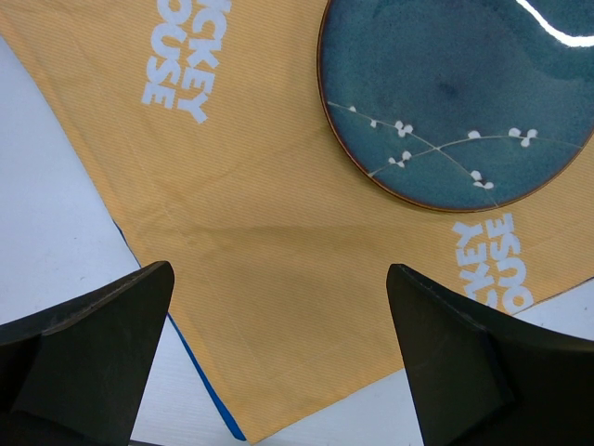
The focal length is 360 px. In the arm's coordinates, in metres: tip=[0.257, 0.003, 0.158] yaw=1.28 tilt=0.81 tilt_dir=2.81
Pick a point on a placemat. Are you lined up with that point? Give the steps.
Placemat: at (278, 214)
Where the gripper would land if it went straight down: (279, 237)
Error right in the picture ~ 0.000 m
Error up in the picture ~ 0.019 m
Picture right, in the arm's axes = (cos(yaw), sin(yaw)) = (cos(1.28), sin(1.28)) = (0.287, 0.958)
Picture up, in the arm's axes = (-sin(yaw), cos(yaw)) = (-0.958, 0.287)
Move = error right * picture right + error up * picture up = 0.000 * (0.287, 0.958) + 0.019 * (-0.958, 0.287) = (-0.018, 0.005) m
New position = tip + move = (0.257, 0.003) + (-0.018, 0.005) = (0.239, 0.008) m
Distance to move = sqrt((-0.018)**2 + 0.005**2) = 0.019 m
Lined up (within 0.02 m)? 0.019 < 0.02, so yes
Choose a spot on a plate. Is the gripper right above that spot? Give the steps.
Plate: at (445, 93)
Where the gripper would land if it went straight down: (279, 237)
Error right in the picture ~ 0.127 m
Error up in the picture ~ 0.111 m
Picture right, in the arm's axes = (cos(yaw), sin(yaw)) = (cos(1.28), sin(1.28)) = (0.287, 0.958)
Picture up, in the arm's axes = (-sin(yaw), cos(yaw)) = (-0.958, 0.287)
Move = error right * picture right + error up * picture up = 0.127 * (0.287, 0.958) + 0.111 * (-0.958, 0.287) = (-0.070, 0.154) m
New position = tip + move = (0.257, 0.003) + (-0.070, 0.154) = (0.187, 0.157) m
Distance to move = sqrt((-0.070)**2 + 0.154**2) = 0.169 m
Lined up (within 0.02 m)? 0.169 >= 0.02, so no
